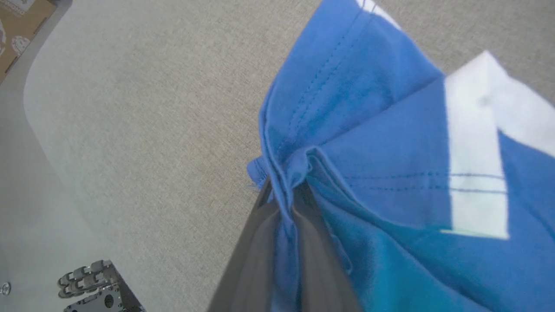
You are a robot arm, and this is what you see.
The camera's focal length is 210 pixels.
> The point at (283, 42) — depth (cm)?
17.6 cm
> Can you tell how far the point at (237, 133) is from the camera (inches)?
6.7 in
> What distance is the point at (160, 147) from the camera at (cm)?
19.0 cm
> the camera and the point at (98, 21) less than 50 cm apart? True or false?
true
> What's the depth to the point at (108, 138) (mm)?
216 mm
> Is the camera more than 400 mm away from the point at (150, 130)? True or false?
false
